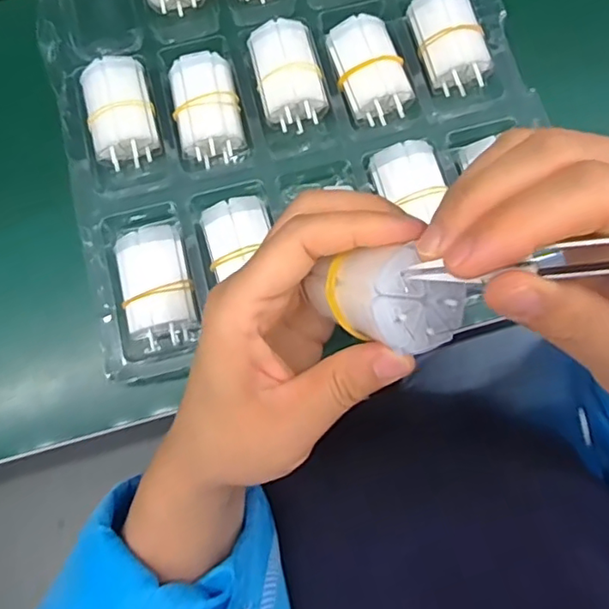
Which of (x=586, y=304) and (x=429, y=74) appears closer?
(x=586, y=304)

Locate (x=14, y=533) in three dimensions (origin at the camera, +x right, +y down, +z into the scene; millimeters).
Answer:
(-464, 345, 951)

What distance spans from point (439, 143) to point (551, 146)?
0.18 metres

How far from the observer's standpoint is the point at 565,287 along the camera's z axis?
0.16 m

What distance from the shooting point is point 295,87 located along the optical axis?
0.31 metres

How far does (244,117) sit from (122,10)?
0.393 ft

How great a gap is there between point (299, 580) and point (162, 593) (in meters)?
0.06

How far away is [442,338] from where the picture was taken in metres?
0.20

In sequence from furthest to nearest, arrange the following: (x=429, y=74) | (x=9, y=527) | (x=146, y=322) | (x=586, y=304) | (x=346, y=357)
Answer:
(x=9, y=527)
(x=429, y=74)
(x=146, y=322)
(x=346, y=357)
(x=586, y=304)

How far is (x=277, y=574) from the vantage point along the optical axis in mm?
245

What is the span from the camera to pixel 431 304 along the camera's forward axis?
0.653 feet

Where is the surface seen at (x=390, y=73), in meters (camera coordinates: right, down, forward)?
(0.050, -0.138, 0.313)

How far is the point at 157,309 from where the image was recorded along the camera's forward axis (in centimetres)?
29.6

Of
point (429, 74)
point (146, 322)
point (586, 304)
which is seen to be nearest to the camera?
point (586, 304)

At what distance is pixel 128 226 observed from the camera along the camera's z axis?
333 millimetres

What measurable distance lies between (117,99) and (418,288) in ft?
0.71

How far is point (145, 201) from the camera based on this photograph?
1.084ft

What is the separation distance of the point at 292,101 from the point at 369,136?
0.181 ft

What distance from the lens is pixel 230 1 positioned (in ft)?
1.07

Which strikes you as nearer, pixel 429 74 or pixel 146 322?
pixel 146 322

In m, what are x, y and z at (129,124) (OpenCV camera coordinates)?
(-0.101, -0.106, 0.306)

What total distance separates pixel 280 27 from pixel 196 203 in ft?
0.38
